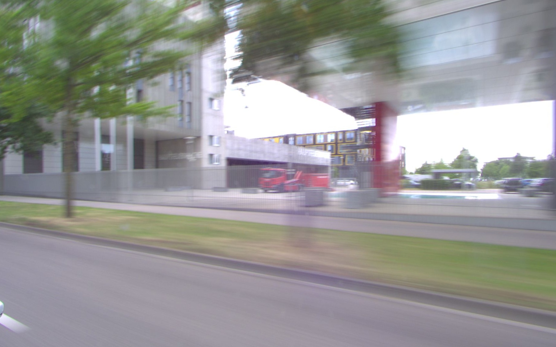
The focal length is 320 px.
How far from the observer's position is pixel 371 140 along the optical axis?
2426 centimetres

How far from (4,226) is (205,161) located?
3268cm

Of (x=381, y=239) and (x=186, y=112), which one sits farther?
(x=186, y=112)

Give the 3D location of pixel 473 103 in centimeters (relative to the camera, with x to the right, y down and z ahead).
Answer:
(1488, -513, 2394)

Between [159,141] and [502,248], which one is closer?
[502,248]

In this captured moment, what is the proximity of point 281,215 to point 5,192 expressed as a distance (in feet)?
113

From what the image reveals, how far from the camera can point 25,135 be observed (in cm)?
1737

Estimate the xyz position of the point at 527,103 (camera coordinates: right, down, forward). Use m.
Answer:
(18.90, -5.07, 23.75)

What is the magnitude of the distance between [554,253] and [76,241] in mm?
11335

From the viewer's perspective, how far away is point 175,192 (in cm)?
1896

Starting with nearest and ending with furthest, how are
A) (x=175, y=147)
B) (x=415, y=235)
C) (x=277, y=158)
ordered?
(x=415, y=235)
(x=175, y=147)
(x=277, y=158)

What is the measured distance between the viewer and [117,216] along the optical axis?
13451 mm

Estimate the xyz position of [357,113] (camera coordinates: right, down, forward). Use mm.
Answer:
(7028, -5150, 28162)

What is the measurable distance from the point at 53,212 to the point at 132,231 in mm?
8510

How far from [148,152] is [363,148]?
111ft

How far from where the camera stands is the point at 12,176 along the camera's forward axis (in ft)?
107

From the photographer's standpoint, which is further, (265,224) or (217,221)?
(217,221)

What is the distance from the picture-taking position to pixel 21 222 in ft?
37.0

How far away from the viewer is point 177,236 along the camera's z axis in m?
8.12

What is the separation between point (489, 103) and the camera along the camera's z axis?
2412 centimetres

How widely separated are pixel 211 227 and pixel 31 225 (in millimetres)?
5945

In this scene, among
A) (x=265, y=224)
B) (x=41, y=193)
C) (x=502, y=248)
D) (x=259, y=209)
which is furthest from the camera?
(x=41, y=193)

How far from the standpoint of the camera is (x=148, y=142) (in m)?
47.2
